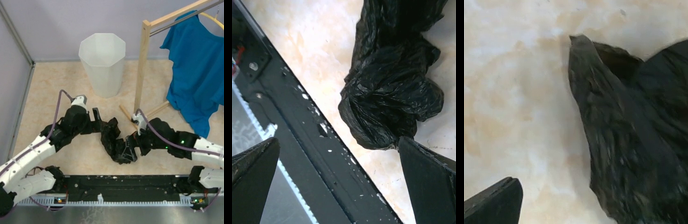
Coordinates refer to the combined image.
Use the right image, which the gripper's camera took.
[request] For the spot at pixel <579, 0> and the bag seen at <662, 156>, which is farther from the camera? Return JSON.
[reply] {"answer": "spot at pixel <579, 0>"}
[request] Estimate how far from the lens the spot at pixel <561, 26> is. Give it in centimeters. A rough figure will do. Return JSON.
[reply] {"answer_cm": 28}
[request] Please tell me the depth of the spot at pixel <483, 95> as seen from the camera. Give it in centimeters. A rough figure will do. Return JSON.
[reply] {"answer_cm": 27}
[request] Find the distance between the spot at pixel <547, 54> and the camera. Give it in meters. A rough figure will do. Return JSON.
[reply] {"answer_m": 0.28}
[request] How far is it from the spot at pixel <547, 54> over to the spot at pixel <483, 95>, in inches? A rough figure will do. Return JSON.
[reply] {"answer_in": 2}
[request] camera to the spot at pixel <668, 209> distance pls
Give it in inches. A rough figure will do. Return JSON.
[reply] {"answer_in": 9}
